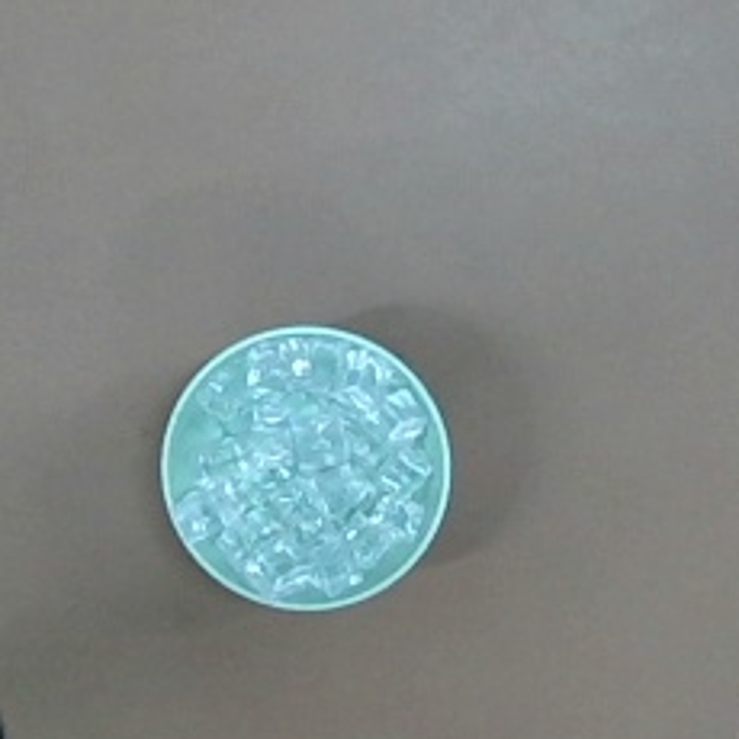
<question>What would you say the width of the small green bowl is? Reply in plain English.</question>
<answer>About 13.5 centimetres.</answer>
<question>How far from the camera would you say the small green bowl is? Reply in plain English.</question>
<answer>Depth: 58.5 centimetres.</answer>
